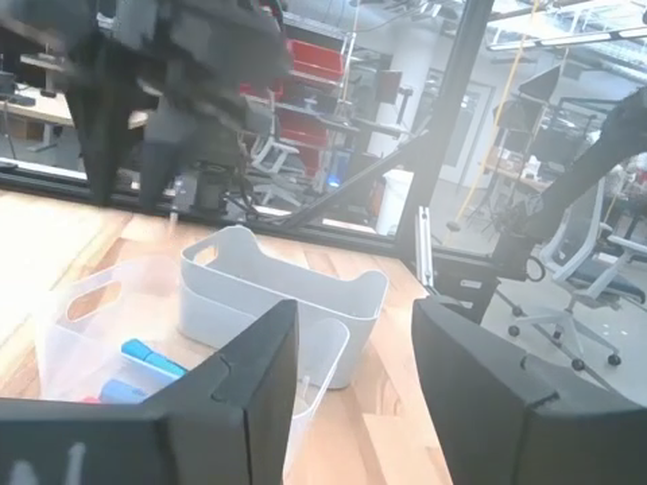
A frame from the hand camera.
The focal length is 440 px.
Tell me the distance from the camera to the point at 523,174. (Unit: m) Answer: As far as I can tell, the point at 523,174 is 4.5m from the camera.
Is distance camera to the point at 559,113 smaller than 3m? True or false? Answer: False.
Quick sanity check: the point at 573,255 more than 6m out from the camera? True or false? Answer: False.
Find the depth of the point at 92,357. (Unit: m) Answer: As far as I can tell, the point at 92,357 is 0.3m from the camera.
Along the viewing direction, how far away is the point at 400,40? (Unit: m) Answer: The depth of the point at 400,40 is 4.3m.
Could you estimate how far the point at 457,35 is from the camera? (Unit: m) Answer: In camera coordinates, the point at 457,35 has a depth of 0.7m.
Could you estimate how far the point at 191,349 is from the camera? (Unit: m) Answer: From where the picture was taken, the point at 191,349 is about 0.4m away.
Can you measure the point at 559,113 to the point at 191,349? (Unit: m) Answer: The point at 559,113 and the point at 191,349 are 4.9m apart.
